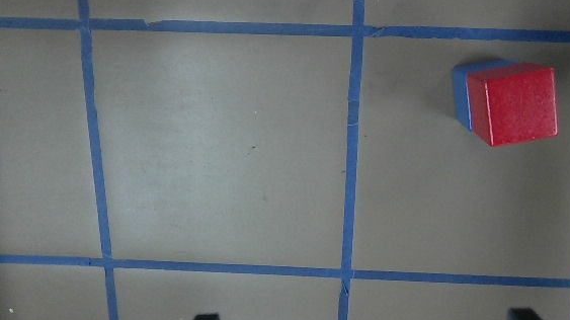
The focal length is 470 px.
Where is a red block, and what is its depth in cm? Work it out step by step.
Location: (511, 96)
Endpoints: (471, 109), (555, 97)
Apparent size = √((555 - 471)² + (109 - 97)²) = 85 px
Actual size ≈ 6.0 cm
Depth = focal length · actual size / apparent size = 470 · 6.0 / 85 = 33.2 cm
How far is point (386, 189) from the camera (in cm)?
45.5
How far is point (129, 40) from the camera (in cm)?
42.5
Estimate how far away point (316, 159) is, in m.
0.449
